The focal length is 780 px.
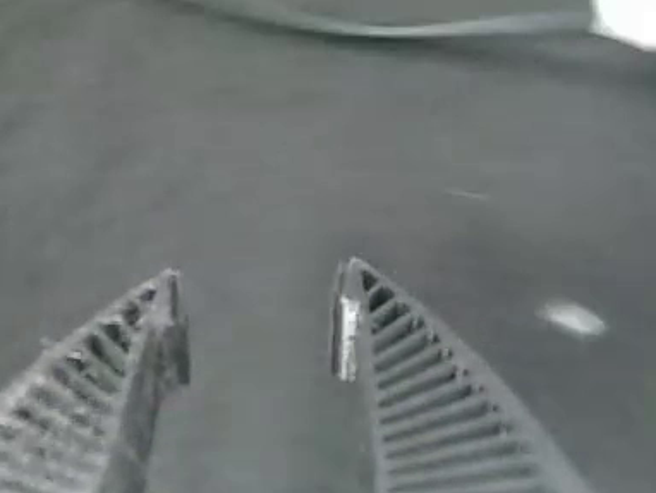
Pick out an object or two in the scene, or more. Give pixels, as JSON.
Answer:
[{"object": "dark cable", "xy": [309, 23]}]

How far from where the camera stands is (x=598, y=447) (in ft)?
0.548

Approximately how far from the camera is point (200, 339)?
16.3cm

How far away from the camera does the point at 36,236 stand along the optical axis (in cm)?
16.4

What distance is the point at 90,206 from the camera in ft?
0.544

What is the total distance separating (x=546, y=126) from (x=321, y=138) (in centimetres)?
4.9

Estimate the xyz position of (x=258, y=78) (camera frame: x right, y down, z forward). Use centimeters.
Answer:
(-1.5, -3.8, 17.2)

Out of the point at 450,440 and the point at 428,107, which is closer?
the point at 450,440

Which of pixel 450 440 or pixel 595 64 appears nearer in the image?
pixel 450 440

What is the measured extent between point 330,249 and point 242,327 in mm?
25

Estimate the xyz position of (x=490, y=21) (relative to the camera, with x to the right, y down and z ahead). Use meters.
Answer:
(0.036, -0.050, 0.176)

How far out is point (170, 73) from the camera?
171mm

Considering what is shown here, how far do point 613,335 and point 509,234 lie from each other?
29mm

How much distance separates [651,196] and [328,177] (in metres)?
0.069

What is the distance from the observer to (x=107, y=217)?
166 mm

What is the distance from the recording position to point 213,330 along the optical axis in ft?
0.537

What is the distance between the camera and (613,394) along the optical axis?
169mm
